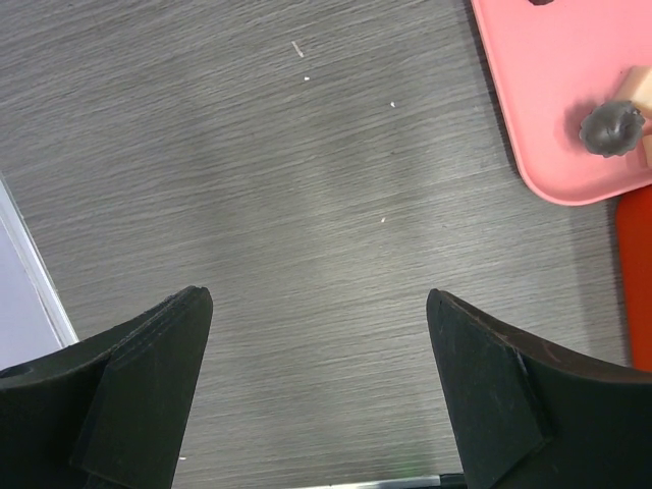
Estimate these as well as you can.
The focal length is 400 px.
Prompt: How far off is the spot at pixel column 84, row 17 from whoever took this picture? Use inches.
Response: Roughly 10.1 inches.

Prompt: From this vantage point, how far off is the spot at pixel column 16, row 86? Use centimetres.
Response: Its depth is about 27.6 centimetres.

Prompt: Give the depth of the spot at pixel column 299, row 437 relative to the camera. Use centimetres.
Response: Depth: 33.0 centimetres.

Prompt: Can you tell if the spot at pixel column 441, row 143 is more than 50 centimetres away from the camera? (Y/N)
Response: N.

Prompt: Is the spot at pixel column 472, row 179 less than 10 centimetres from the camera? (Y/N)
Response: N.

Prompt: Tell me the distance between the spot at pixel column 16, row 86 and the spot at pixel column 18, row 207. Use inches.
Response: Looks like 3.5 inches.

